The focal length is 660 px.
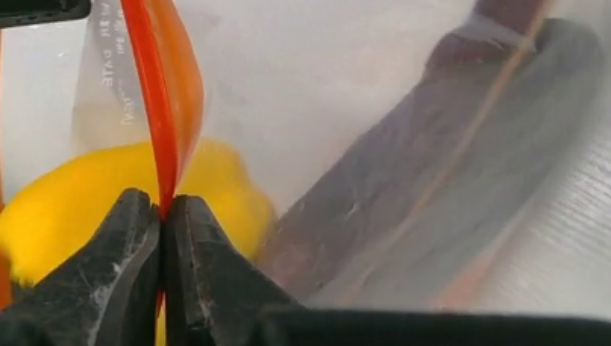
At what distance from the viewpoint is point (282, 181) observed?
1.409 feet

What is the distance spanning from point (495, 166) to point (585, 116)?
0.175 feet

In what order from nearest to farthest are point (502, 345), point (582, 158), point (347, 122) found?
point (502, 345), point (582, 158), point (347, 122)

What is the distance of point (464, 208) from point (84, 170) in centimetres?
25.3

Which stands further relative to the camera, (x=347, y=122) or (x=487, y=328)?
(x=347, y=122)

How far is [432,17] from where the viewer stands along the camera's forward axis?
427 millimetres

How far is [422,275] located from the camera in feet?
1.297

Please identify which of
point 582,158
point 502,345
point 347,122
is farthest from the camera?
point 347,122

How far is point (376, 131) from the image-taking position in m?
0.421

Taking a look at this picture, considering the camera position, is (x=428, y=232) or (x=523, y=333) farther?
(x=428, y=232)

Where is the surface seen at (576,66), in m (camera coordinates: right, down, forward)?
(0.148, -0.061, 0.396)

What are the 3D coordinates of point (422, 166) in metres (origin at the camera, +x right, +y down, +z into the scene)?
(0.067, -0.005, 0.411)

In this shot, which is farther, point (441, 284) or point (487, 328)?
point (441, 284)

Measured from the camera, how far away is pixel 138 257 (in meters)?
0.104

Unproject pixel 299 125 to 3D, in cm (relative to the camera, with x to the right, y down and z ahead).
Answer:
(-0.5, -3.1, 43.0)

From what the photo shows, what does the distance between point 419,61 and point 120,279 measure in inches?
14.10

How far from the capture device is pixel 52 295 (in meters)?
0.081

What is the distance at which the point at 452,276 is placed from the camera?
39.3cm

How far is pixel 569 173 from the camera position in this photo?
15.40 inches

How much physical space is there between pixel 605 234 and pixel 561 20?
0.398 feet

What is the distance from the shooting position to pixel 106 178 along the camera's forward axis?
7.96 inches

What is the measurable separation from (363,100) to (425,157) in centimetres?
5.1

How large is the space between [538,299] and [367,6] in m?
0.200
